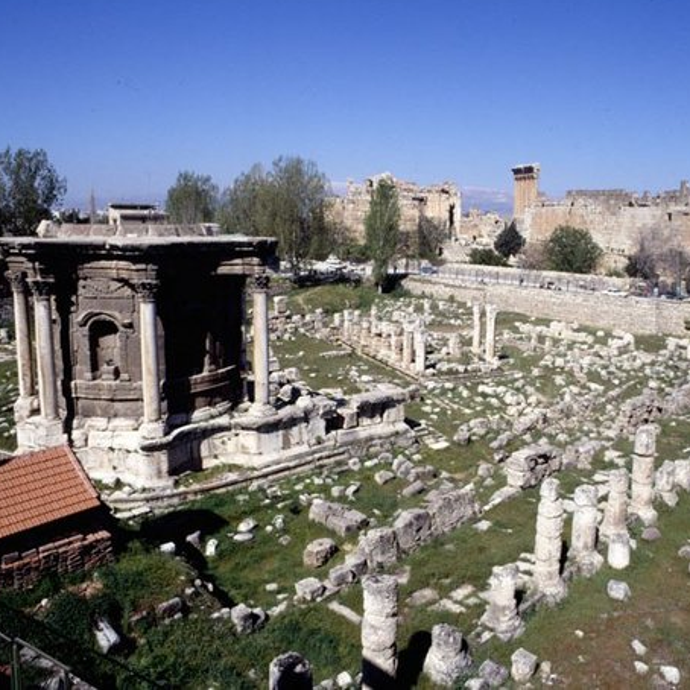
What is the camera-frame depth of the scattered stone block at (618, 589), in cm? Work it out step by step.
Opposite edges: (606, 590), (630, 590)
Real span parallel to the image plane ≈ 32.3 cm
Span in the image = 630 − 606 = 24 px
Focal length ≈ 700 px
Distance from the camera = focal length × real span ÷ span in the image = 700 × 32.3 ÷ 24 = 942.1 cm
